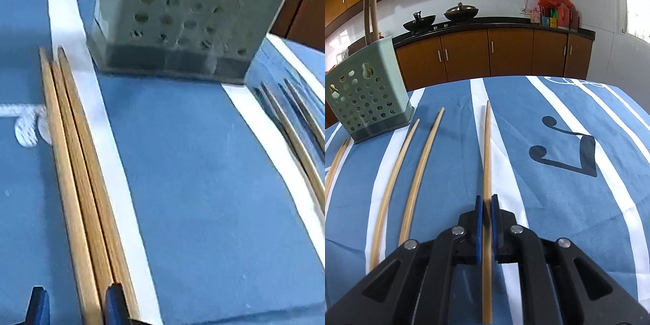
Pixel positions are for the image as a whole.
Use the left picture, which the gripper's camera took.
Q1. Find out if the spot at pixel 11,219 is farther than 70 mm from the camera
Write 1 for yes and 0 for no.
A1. 1

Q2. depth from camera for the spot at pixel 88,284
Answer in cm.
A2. 13.3

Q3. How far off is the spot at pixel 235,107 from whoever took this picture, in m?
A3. 0.274

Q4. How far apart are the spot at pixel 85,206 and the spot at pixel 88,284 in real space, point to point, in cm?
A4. 3.7

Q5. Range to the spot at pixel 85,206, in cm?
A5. 15.8

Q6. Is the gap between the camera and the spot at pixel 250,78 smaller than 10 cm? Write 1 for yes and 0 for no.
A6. 0

